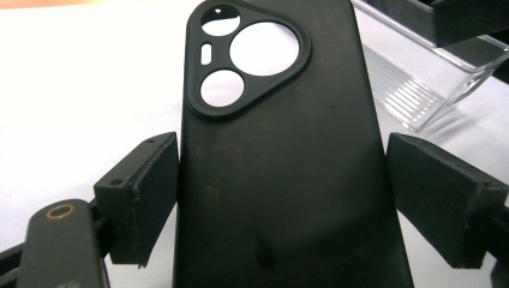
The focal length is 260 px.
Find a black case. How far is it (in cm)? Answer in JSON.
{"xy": [288, 225], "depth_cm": 8.3}
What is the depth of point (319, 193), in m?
0.085
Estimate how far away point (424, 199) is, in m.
0.076
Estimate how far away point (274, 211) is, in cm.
8.5
